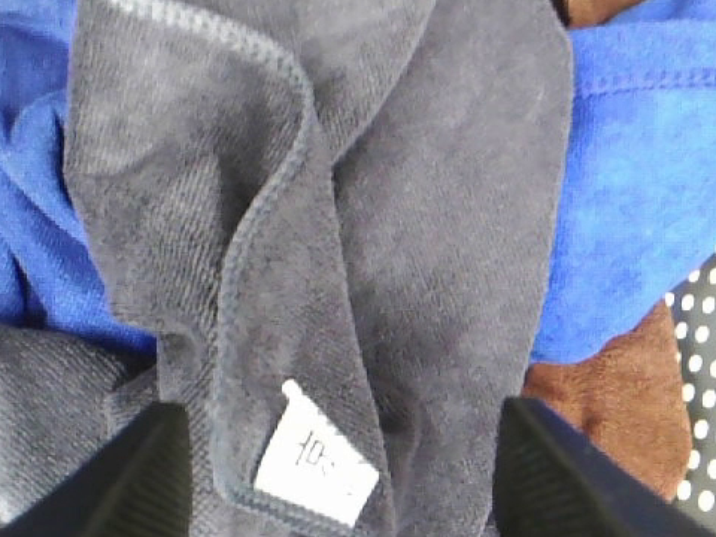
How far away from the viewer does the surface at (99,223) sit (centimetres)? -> 17.7 centimetres
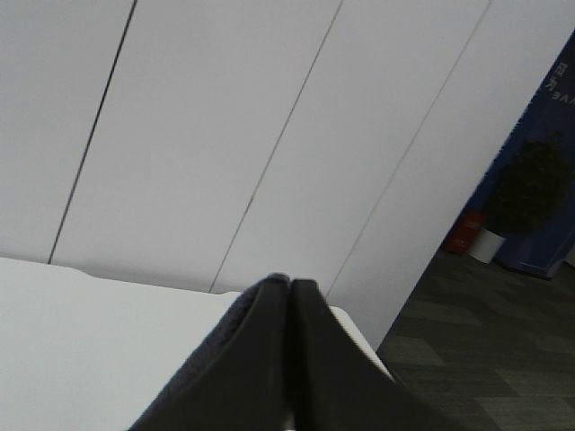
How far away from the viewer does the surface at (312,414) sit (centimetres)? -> 6.5 centimetres
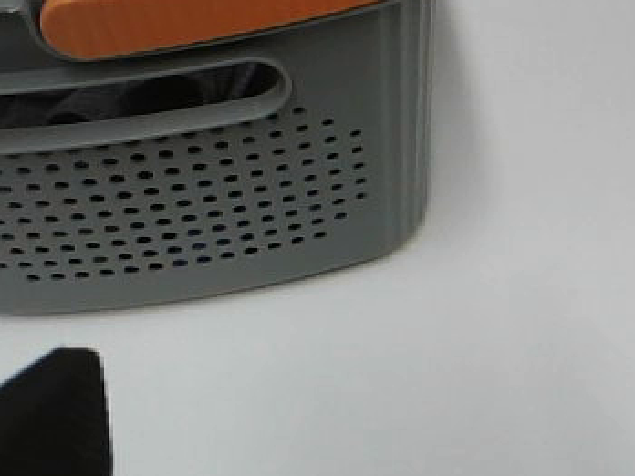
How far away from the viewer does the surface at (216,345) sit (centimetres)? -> 42.6 centimetres
